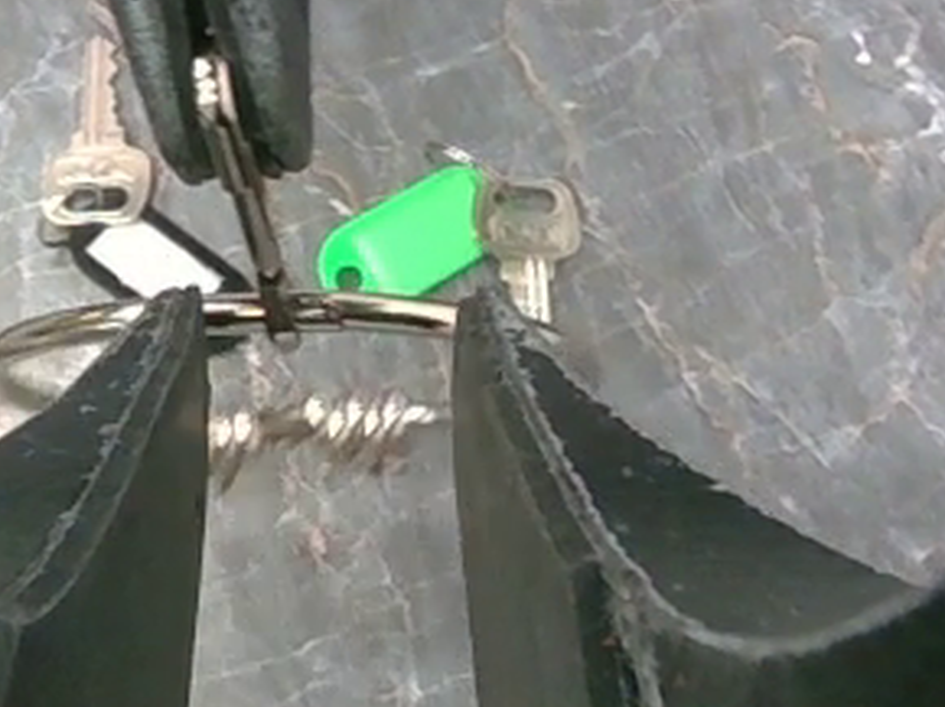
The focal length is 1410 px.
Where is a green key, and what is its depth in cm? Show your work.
Pixel: (405, 245)
Edge pixels: (335, 287), (473, 208)
Size in the image = sqrt((473 - 335)^2 + (287 - 208)^2) = 159 px
True size ≈ 3.6 cm
Distance from the camera = focal length * true size / size in the image = 1410 * 3.6 / 159 = 31.9 cm
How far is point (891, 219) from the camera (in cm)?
32.6
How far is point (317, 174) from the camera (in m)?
0.331
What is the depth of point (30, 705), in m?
0.064
